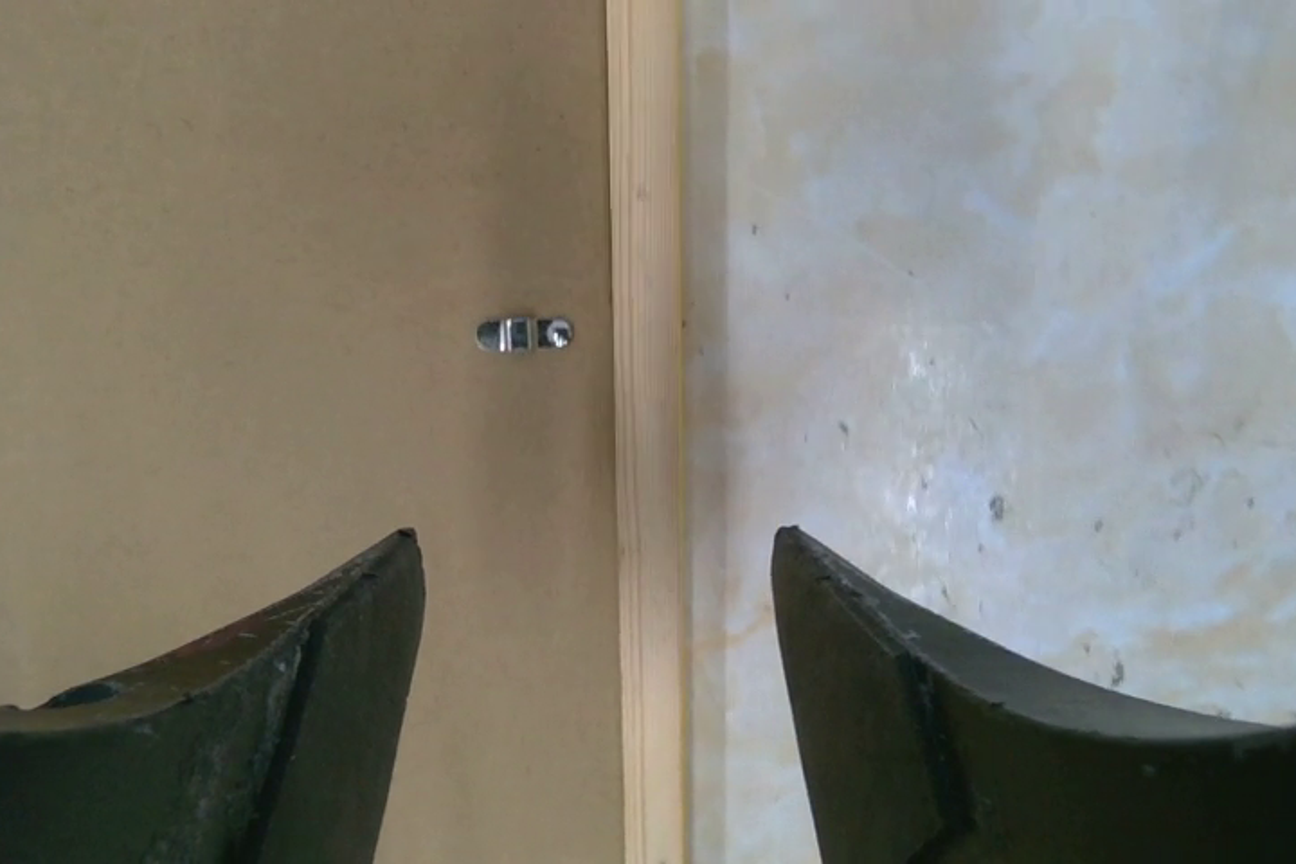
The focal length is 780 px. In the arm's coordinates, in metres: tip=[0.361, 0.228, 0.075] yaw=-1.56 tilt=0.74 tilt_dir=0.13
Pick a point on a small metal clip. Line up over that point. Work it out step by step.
Small metal clip: at (524, 333)
Where the gripper would land: (623, 488)
Error right in the picture ≈ -0.025 m
Error up in the picture ≈ 0.039 m
Picture right, in the arm's axes = (cos(yaw), sin(yaw)) = (cos(-1.56), sin(-1.56)) = (0.011, -1.000)
Picture up, in the arm's axes = (-sin(yaw), cos(yaw)) = (1.000, 0.011)
Move = error right × picture right + error up × picture up = -0.025 × (0.011, -1.000) + 0.039 × (1.000, 0.011) = (0.039, 0.025) m
Target = tip + move = (0.361, 0.228) + (0.039, 0.025) = (0.400, 0.253) m
Length of the move = √(0.039² + 0.025²) = 0.046 m
Lined up before the move (within 0.02 m)? 0.046 ≥ 0.02, so no
